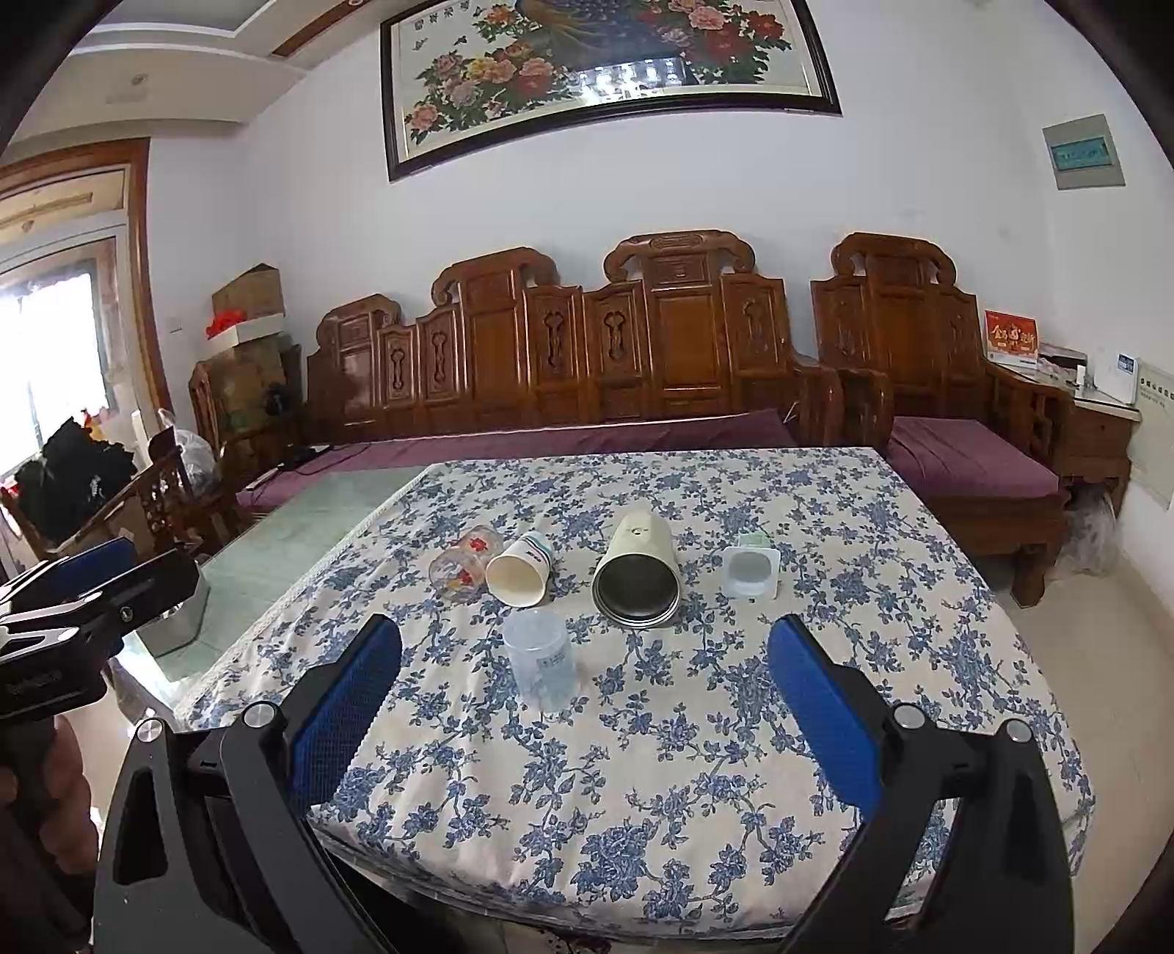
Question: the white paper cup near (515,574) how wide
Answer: 0.087 m

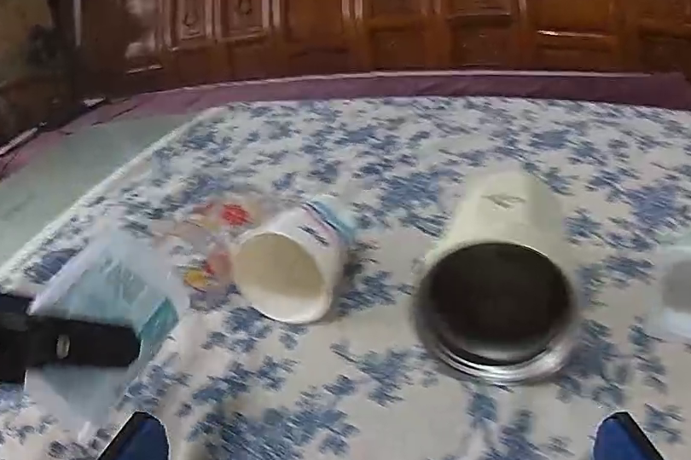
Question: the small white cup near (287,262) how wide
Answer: 0.070 m

